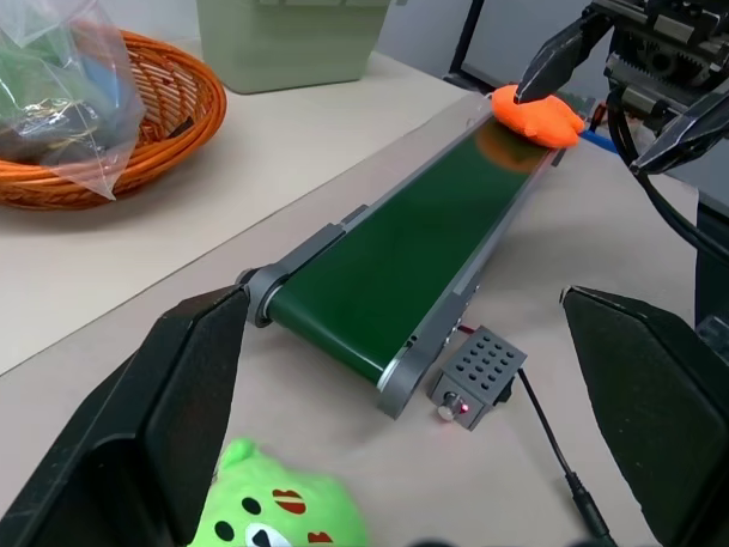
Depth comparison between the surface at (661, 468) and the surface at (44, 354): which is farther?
The surface at (44, 354).
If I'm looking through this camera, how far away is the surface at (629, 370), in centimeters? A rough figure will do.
8 cm.
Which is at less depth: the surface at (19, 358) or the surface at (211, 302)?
The surface at (211, 302).
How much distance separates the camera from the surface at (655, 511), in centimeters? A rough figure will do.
7 cm.
